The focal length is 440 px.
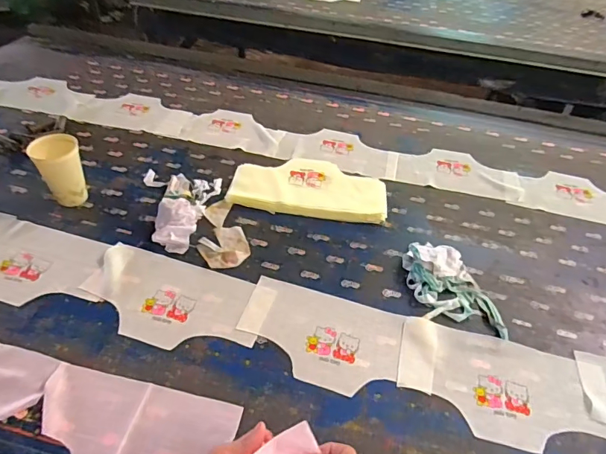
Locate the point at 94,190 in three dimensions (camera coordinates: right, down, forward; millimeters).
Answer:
(-446, -77, 929)

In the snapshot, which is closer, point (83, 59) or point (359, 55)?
point (83, 59)

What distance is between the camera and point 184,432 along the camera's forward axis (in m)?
0.598

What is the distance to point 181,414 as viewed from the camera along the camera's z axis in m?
0.612

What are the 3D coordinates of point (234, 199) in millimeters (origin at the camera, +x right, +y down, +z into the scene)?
(-147, -58, 935)

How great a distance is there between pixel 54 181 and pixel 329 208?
0.552 metres

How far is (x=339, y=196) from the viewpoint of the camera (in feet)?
3.149

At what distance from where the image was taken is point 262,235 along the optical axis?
87.4 centimetres

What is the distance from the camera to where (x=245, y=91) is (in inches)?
50.77

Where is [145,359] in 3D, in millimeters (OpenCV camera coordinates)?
(-241, 204, 666)

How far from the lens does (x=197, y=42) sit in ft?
6.234

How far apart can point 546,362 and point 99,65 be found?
1.420 meters

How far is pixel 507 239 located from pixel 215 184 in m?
0.643

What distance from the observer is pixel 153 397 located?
62.4 cm

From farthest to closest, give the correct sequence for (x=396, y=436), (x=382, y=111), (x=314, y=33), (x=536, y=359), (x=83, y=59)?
(x=314, y=33) > (x=83, y=59) > (x=382, y=111) > (x=536, y=359) > (x=396, y=436)

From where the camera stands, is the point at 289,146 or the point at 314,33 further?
the point at 314,33

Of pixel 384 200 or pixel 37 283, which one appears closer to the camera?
pixel 37 283

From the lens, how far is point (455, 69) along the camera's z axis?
70.13 inches

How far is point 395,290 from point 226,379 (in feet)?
1.099

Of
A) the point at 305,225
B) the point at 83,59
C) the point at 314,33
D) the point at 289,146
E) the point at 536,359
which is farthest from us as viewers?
the point at 314,33

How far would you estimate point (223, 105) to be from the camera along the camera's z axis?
1.225 m

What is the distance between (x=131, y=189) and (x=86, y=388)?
45.9 centimetres

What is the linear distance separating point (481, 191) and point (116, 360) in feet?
2.750
